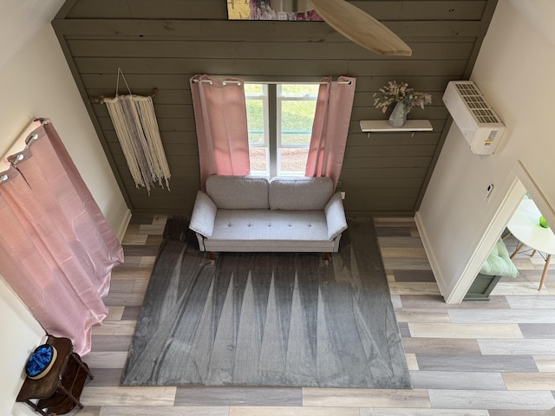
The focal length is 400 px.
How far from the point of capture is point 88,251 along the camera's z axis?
349cm

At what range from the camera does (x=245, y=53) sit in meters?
3.28

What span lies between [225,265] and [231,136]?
1305mm

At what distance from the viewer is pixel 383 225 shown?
455 centimetres

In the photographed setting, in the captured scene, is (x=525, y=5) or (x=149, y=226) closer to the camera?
(x=525, y=5)

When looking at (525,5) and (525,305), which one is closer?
(525,5)

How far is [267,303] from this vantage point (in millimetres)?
3783

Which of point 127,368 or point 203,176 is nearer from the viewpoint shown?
point 127,368

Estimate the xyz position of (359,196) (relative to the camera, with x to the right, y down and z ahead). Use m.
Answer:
(0.90, -0.13, 4.40)

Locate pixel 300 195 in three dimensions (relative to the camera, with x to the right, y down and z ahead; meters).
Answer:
(0.23, -0.13, 4.10)

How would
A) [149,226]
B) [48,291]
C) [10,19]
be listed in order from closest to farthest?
1. [10,19]
2. [48,291]
3. [149,226]

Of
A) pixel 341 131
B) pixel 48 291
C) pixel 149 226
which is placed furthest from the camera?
pixel 149 226

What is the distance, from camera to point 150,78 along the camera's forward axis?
3441 millimetres

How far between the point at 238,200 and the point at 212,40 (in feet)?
5.20

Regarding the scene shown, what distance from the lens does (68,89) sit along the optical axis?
11.0 feet

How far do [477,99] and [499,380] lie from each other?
2283 millimetres

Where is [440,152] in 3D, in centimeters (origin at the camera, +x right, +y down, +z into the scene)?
(160, -55, 395)

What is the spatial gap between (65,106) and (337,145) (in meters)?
2.39

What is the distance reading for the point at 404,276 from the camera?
13.3ft

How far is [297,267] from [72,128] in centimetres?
243

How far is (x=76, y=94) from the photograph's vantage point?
3490 millimetres

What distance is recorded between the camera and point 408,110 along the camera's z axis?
353cm

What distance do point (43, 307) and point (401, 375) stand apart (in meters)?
2.81
